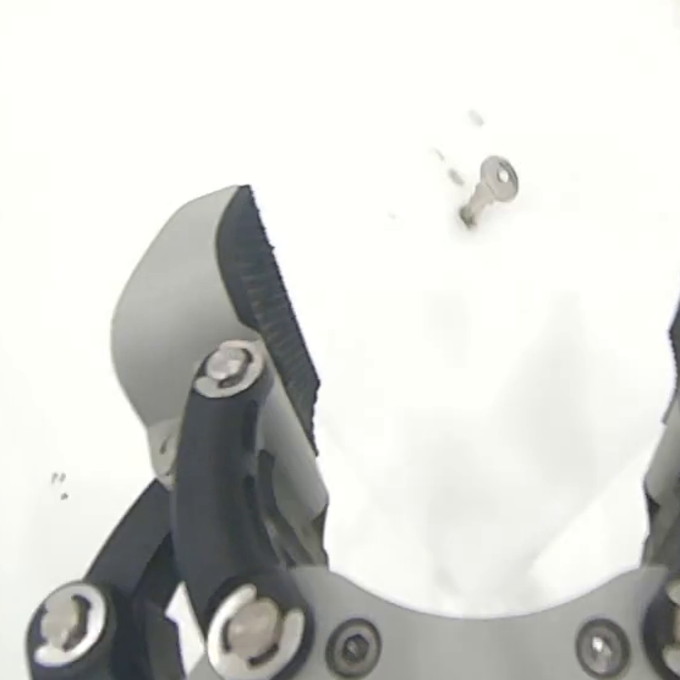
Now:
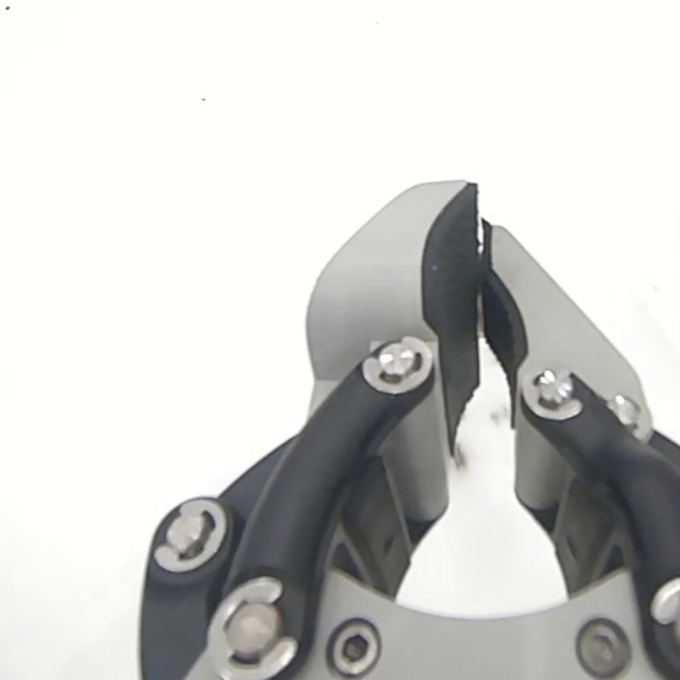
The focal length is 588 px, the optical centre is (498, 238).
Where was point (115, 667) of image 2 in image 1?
[115, 440]
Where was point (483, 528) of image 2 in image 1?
[426, 303]
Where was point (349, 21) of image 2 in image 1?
out of view
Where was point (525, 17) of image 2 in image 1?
out of view
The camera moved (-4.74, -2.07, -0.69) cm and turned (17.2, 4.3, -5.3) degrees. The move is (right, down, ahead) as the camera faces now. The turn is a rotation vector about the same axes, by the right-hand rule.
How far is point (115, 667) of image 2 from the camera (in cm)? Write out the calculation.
Match in image 1: (115, 440)
Lens distortion: too large to triangulate
Estimated depth: about 19.5 cm
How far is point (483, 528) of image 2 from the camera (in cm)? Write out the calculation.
Match in image 1: (426, 303)
Lens distortion: small
Without the rotation = (426, 303) rotated by (-17.2, -4.3, 5.3) degrees = (358, 486)
Disparity in x = 358 - 483 = -125 px
Pixels from centre = 358 - 498 = -140 px
Depth = (focal length * move right - pixels from centre * move ahead) / disparity = (588 * (-4.74) - (-140) * (-0.69)) / (-125) = (-2787.12 - 96.6) / (-125) = -2883.72 / (-125) = 23.1 cm
